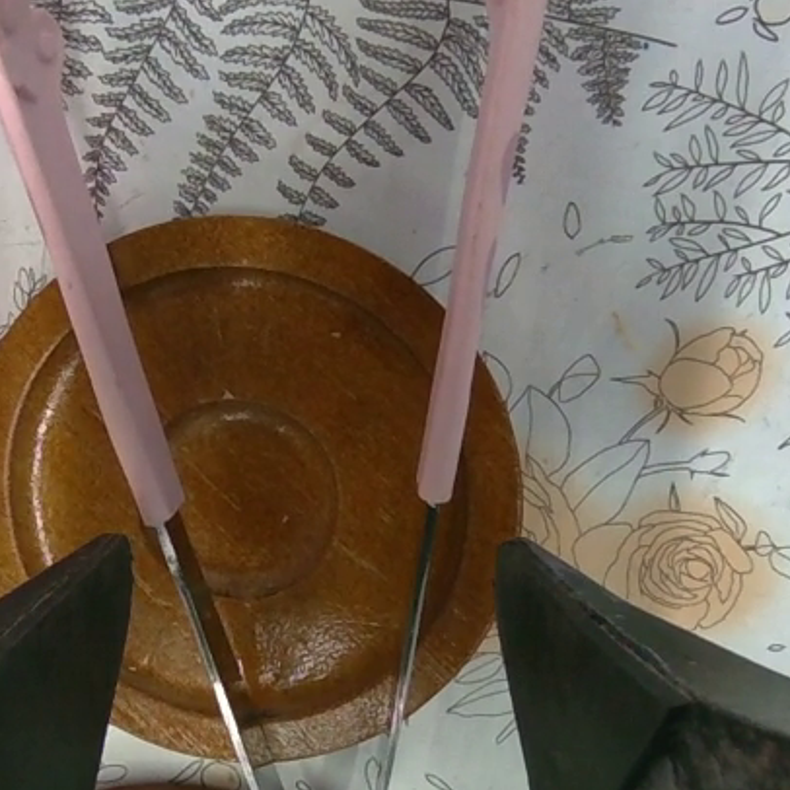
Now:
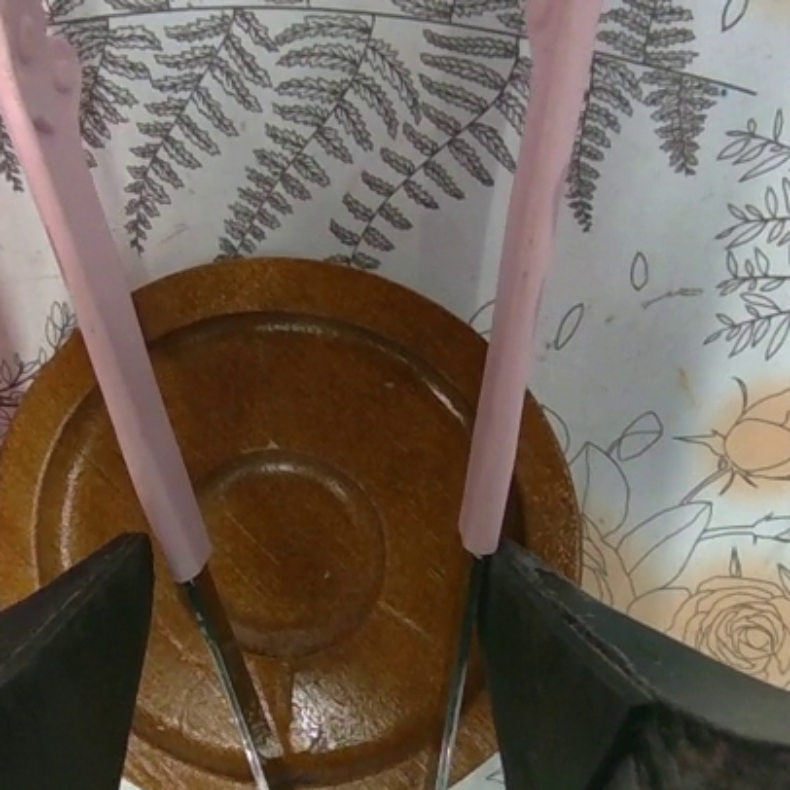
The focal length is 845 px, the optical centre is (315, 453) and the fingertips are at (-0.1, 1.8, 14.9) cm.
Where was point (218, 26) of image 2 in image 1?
out of view
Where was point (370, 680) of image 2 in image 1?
[327, 617]
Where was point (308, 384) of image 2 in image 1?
[259, 336]
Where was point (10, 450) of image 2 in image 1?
out of view
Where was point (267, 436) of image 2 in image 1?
[222, 387]
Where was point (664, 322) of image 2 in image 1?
[598, 268]
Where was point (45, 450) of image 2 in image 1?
[15, 405]
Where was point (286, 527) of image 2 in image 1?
[245, 474]
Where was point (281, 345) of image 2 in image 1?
[232, 299]
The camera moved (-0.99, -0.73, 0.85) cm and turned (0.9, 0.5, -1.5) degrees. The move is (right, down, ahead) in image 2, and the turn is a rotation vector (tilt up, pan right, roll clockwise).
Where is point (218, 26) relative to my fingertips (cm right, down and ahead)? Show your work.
Same point in image 1: out of view, so can't triangulate
Depth ≈ 14.7 cm
Right of the camera = (x - centre x) * depth / focal length = (218 - 315) * 14.7 / 845 = -1.7 cm
Down from the camera = (y - centre y) * depth / focal length = (26 - 453) * 14.7 / 845 = -7.4 cm
Offset = (right, down, depth) - fingertips = (-1.7, -7.4, 14.7) - (-0.1, 1.8, 14.9) = (-1.6, -9.2, -0.2) cm
Between the fingers? no
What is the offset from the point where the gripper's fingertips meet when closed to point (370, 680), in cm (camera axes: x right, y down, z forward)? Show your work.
Same point in image 1: (327, 617)
Lens distortion: small
With the camera's turn undone = (327, 617) rotated by (-0.9, -0.5, 1.5) degrees = (315, 631)
Disparity in x = 315 - 370 = -55 px
Pixels from centre = 315 - 315 = 0 px
Depth = (focal length * move right - pixels from centre * move ahead) / disparity = (845 * (-0.99) - 0 * 0.85) / (-55) = (-836.55 - 0) / (-55) = -836.55 / (-55) = 15.2 cm
Right of the camera = (x - centre x) * depth / focal length = (370 - 315) * 15.2 / 845 = 1.0 cm
Down from the camera = (y - centre y) * depth / focal length = (680 - 453) * 15.2 / 845 = 4.1 cm
Offset = (right, down, depth) - fingertips = (1.0, 4.1, 15.2) - (-0.1, 1.8, 14.9) = (1.1, 2.3, 0.3) cm
Between the fingers? maybe
